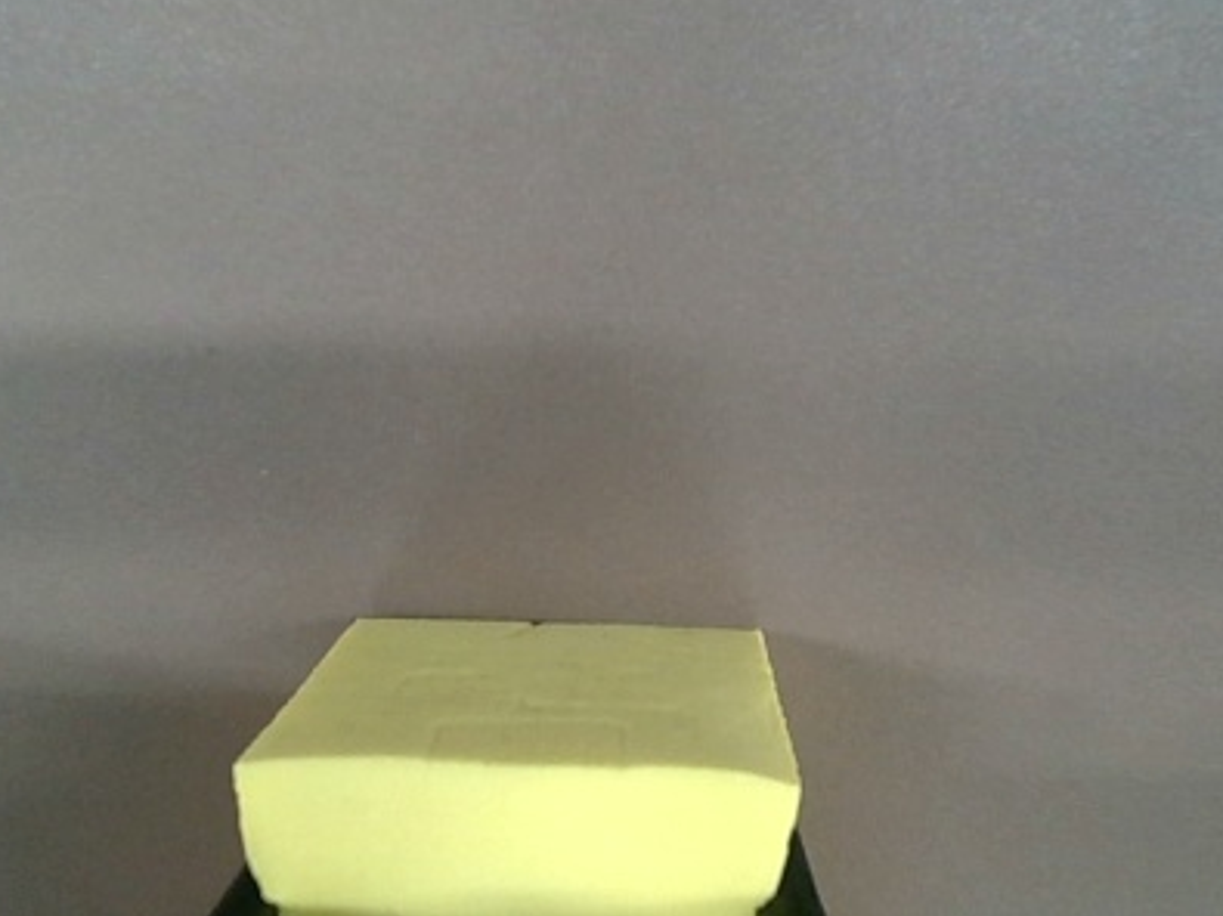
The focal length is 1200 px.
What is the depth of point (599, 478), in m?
0.179
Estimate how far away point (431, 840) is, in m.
0.132
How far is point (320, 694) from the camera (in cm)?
15.5
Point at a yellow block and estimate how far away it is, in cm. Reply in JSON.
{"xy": [518, 830], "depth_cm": 13.1}
